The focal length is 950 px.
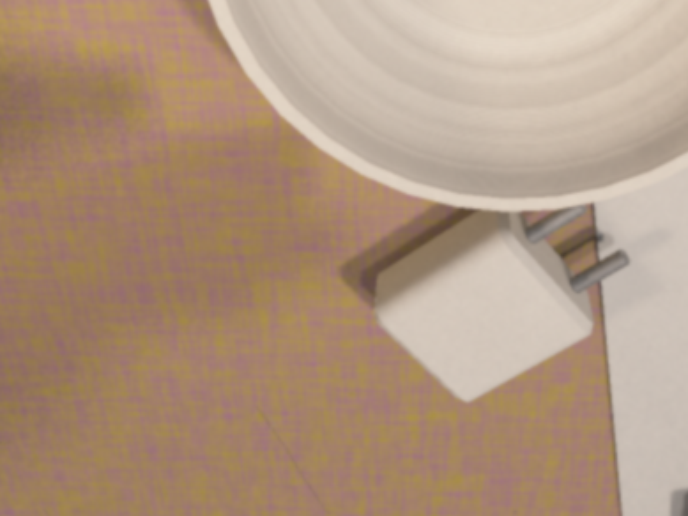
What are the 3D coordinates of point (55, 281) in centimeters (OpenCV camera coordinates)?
(-7.5, 0.6, 25.9)

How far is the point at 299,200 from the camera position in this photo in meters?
0.238

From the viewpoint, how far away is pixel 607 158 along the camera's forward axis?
0.193 meters

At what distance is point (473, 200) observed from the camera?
194 mm

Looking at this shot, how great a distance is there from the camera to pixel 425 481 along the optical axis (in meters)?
0.295

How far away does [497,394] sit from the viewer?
0.272 m

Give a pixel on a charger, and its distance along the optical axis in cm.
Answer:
(489, 299), 22.4 cm

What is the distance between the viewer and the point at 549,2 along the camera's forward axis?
19.7cm

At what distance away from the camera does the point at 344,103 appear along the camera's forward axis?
19.4 centimetres

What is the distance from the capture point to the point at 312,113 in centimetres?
18.7
